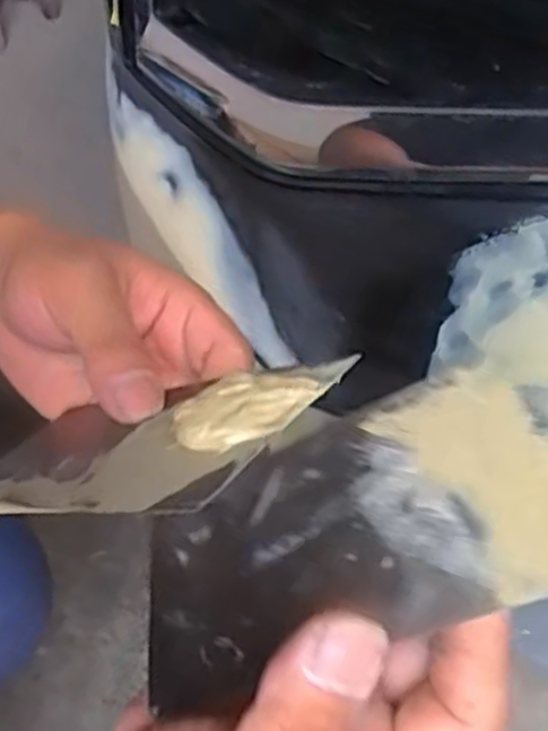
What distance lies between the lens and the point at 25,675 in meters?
0.681

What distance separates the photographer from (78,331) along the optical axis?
0.280 metres

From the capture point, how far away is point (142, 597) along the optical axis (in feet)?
2.409

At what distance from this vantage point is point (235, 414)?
22.5cm

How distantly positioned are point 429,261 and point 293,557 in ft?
0.461

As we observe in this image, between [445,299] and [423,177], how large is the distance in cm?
5.4

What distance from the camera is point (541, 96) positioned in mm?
297

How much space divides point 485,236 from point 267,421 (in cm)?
13.4

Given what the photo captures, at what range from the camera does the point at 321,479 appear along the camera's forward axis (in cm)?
24.9

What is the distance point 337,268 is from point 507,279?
81mm

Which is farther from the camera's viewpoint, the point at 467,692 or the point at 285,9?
the point at 285,9

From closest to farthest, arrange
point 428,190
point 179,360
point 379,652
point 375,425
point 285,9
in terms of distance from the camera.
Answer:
1. point 379,652
2. point 375,425
3. point 179,360
4. point 428,190
5. point 285,9

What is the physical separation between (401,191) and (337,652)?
0.679ft

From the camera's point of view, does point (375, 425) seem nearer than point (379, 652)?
No

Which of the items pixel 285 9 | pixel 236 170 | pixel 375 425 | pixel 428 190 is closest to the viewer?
pixel 375 425

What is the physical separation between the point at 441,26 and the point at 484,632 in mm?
224

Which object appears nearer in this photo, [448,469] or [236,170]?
[448,469]

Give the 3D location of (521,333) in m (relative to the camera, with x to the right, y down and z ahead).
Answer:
(0.085, -0.011, 0.293)

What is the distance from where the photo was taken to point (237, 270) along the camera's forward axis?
1.299ft

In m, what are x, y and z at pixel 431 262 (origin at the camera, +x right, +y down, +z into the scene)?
(0.060, -0.040, 0.324)

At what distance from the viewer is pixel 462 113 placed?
317 mm

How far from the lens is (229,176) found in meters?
0.422

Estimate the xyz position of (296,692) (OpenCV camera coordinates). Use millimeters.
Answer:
(5, 77, 192)
